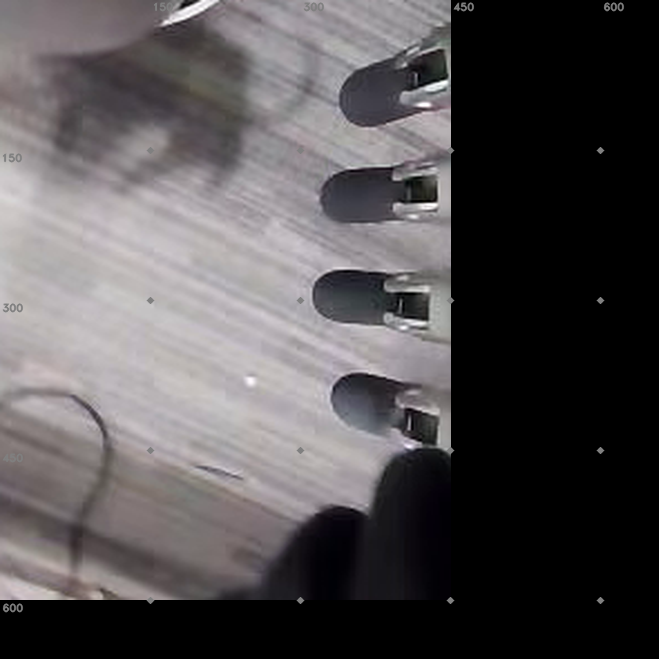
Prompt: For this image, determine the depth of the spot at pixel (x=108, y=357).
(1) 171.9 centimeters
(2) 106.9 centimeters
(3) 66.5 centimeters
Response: 3

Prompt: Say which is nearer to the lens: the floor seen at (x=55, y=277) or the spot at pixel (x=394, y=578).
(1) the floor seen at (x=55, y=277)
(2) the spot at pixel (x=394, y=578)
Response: 2

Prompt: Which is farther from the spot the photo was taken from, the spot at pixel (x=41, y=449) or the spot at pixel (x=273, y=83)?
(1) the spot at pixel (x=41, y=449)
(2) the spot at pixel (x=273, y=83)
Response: 1

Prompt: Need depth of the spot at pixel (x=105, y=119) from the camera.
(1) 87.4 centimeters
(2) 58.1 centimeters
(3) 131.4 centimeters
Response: 2

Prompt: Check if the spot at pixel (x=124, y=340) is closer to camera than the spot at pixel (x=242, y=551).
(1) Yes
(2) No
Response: 1

